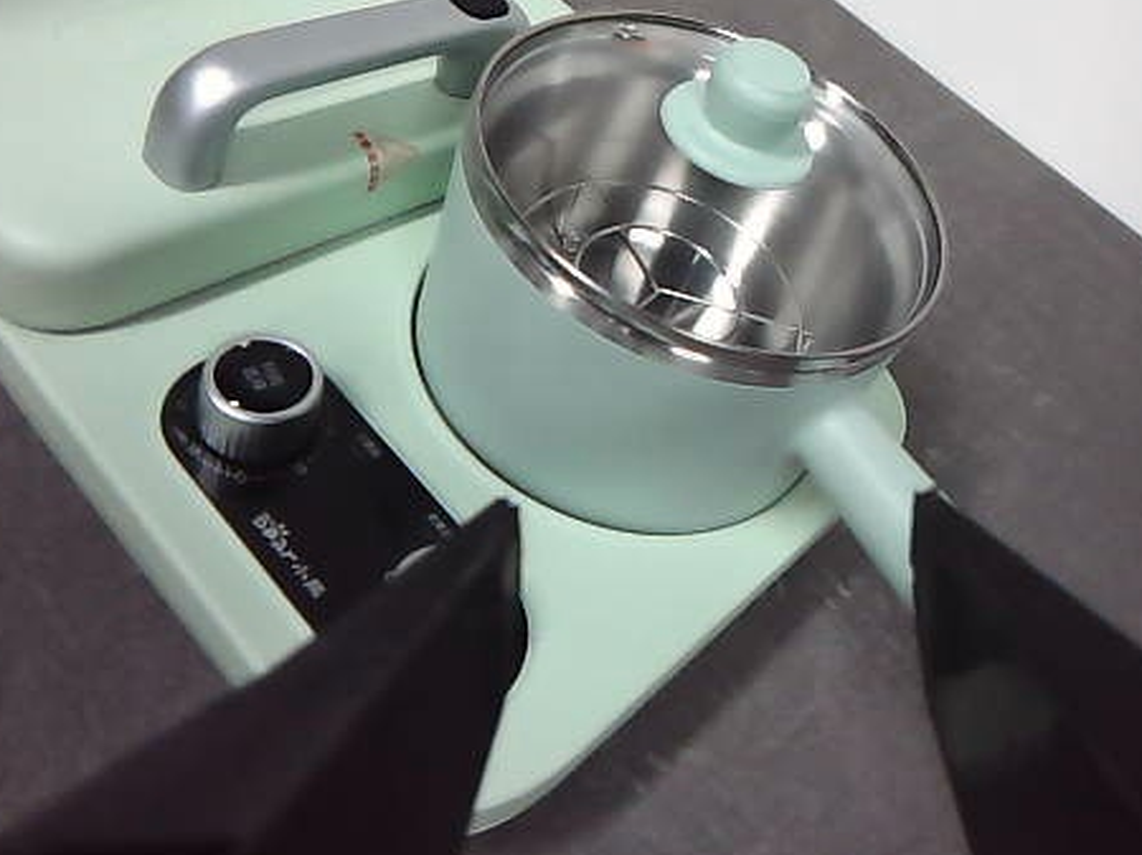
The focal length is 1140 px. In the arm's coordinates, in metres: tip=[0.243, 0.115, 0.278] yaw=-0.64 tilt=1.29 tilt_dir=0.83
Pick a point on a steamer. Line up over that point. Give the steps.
Steamer: at (605, 391)
Where the gripper would land: below the image
Offset right in the image ≈ 0.014 m
Offset up in the image ≈ 0.154 m
Image right, in the arm's axes = (cos(yaw), sin(yaw)) = (cos(-0.64), sin(-0.64)) = (0.802, -0.597)
Image up, in the arm's axes = (-sin(yaw), cos(yaw)) = (0.597, 0.802)
Move = offset right * image right + offset up * image up = 0.014 * (0.802, -0.597) + 0.154 * (0.597, 0.802) = (0.103, 0.115) m
Target = tip + move = (0.243, 0.115) + (0.103, 0.115) = (0.346, 0.230) m
Length of the move = sqrt(0.103^2 + 0.115^2) = 0.154 m
Lined up to begin with (within 0.02 m)? 0.154 >= 0.02, so no
